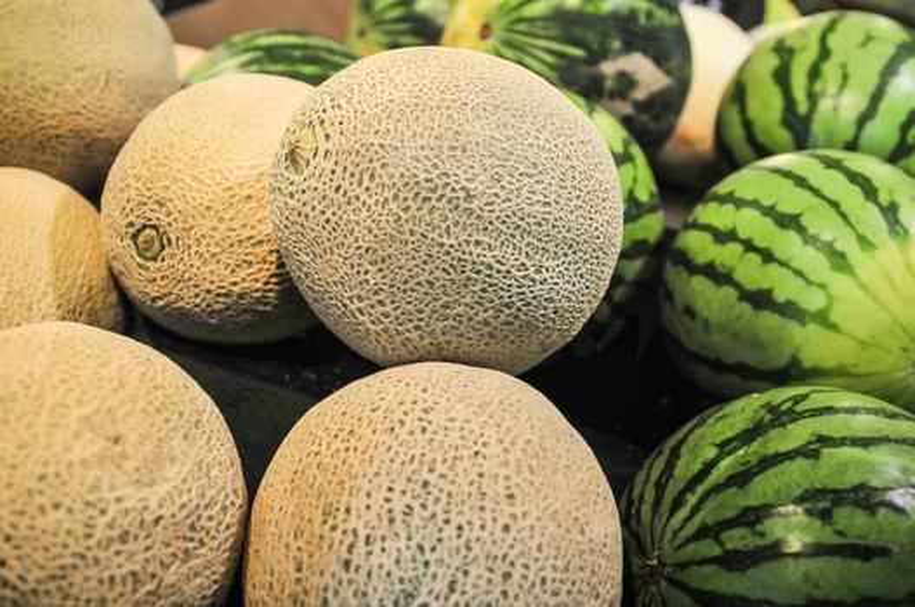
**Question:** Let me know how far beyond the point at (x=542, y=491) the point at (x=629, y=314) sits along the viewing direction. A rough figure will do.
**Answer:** about 26 cm

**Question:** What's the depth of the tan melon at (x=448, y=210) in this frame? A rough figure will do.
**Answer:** about 62 cm

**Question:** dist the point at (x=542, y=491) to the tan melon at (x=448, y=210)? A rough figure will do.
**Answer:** about 13 cm

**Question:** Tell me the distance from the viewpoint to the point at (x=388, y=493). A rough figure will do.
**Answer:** about 57 cm

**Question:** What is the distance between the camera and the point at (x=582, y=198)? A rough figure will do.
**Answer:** about 63 cm

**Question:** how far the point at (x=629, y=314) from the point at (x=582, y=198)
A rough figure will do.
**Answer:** about 21 cm

